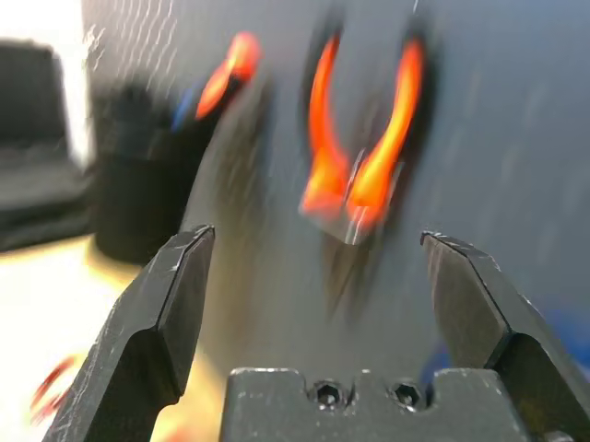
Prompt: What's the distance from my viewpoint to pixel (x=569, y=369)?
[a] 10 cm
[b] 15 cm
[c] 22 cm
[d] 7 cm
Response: d

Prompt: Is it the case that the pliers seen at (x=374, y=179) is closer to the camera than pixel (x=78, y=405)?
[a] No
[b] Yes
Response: a

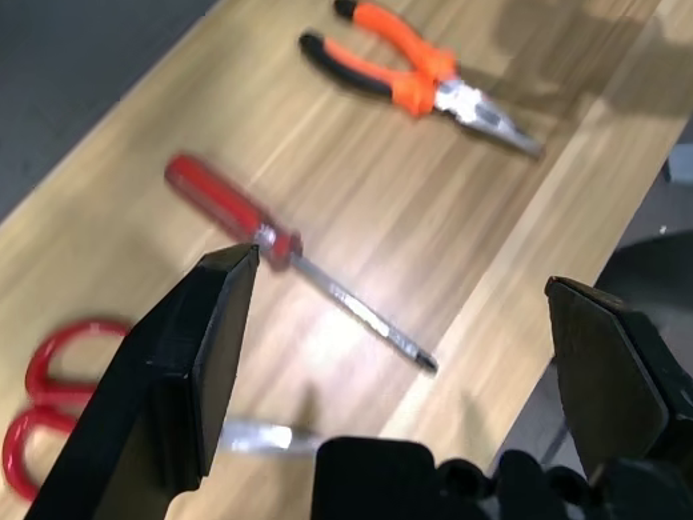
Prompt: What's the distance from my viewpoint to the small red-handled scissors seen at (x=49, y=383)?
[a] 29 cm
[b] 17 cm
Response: a

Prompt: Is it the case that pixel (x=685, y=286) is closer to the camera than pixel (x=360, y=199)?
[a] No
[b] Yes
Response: a

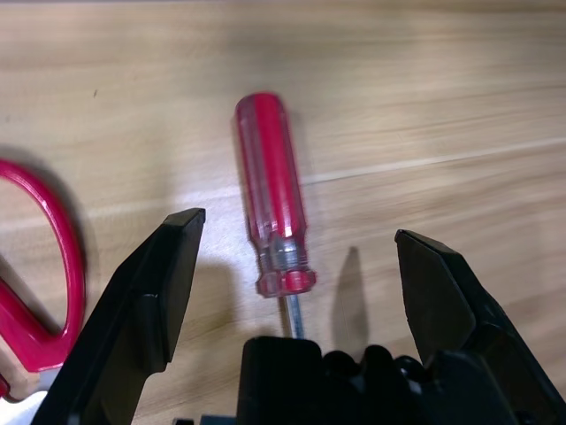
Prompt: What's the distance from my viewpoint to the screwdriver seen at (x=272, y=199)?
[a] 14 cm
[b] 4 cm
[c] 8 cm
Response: a

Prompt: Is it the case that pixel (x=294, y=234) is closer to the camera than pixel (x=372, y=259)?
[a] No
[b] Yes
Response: b

